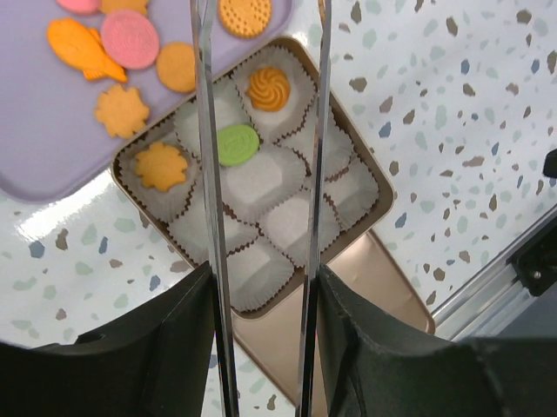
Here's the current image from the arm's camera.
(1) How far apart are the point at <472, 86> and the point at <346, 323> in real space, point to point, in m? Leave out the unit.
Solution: 0.401
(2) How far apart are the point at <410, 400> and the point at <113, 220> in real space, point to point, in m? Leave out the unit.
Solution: 0.314
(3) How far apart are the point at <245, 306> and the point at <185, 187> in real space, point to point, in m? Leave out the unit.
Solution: 0.123
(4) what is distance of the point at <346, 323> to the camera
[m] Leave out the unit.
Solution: 0.081
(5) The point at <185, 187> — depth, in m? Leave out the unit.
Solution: 0.305
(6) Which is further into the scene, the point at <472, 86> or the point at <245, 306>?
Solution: point at <472, 86>
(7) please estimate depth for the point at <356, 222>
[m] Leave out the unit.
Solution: 0.341
